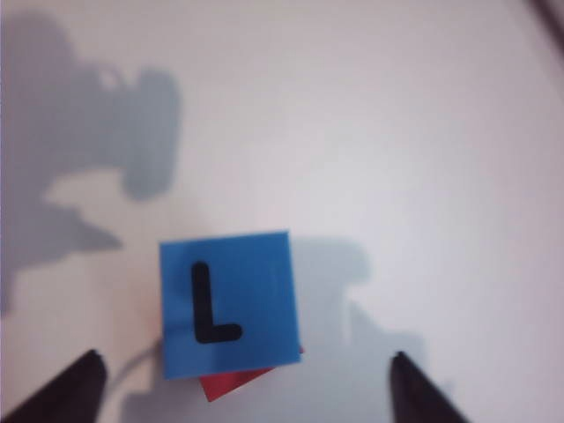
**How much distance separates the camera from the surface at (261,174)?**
roughly 26.4 centimeters

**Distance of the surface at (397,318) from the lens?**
roughly 25.1 centimeters

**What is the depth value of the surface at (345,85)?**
roughly 28.4 centimeters

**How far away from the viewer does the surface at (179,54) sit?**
roughly 27.8 centimeters

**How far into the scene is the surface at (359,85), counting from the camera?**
roughly 28.5 centimeters

